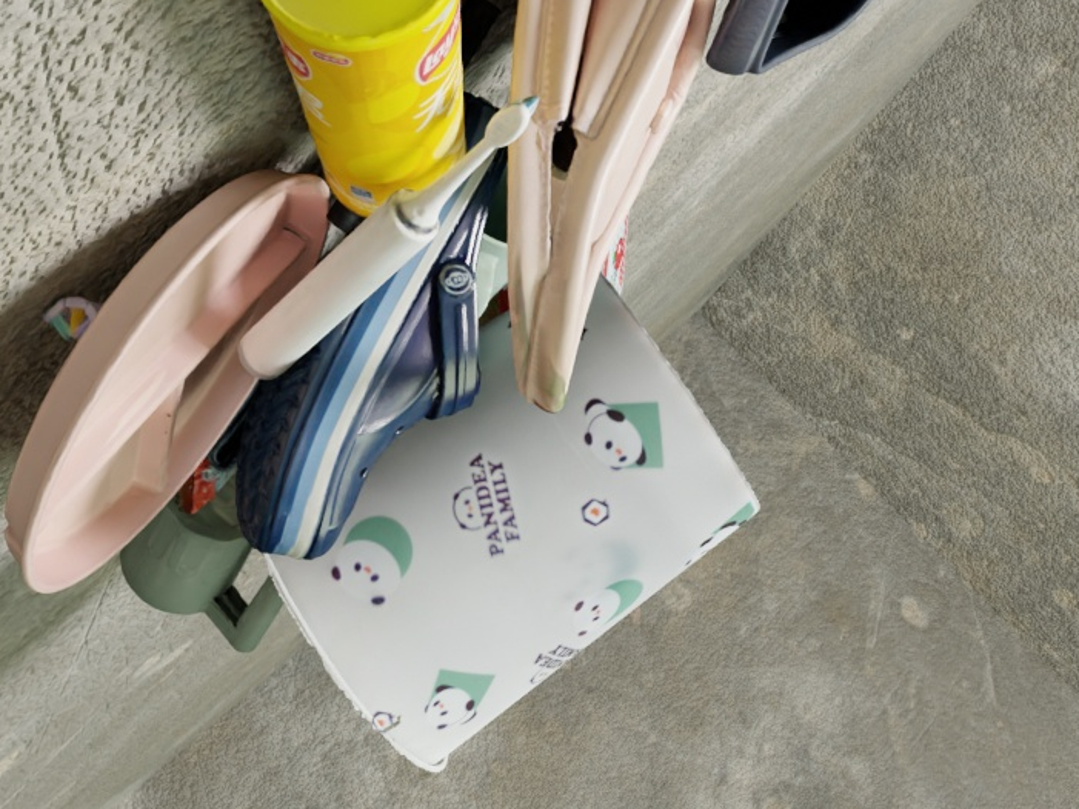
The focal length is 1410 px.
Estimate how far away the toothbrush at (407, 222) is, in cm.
60.9
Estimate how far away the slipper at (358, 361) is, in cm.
72.2
